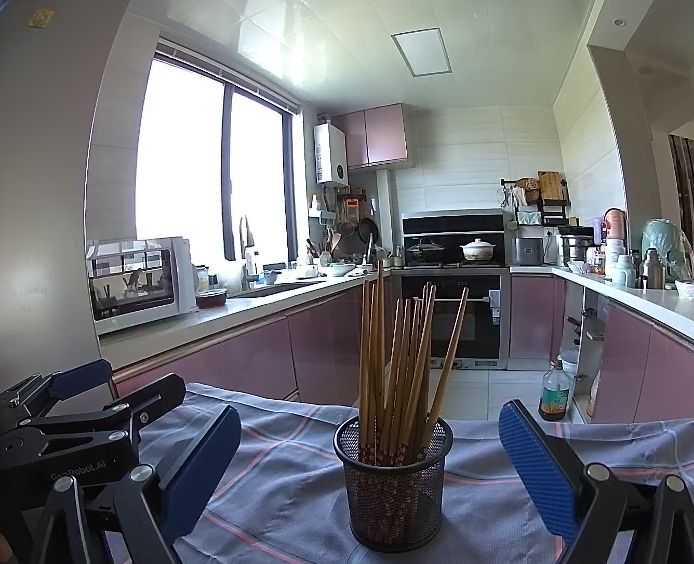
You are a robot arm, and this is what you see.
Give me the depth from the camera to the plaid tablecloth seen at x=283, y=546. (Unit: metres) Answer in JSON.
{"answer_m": 0.19}
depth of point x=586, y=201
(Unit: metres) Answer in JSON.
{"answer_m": 1.81}
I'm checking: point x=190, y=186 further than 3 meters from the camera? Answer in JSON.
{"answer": false}
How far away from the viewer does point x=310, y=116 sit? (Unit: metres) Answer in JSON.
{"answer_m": 2.47}
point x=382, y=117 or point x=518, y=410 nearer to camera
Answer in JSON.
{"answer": "point x=518, y=410"}
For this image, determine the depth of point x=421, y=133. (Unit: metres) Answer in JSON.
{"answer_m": 2.71}
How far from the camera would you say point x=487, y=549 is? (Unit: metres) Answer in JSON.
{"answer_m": 0.16}
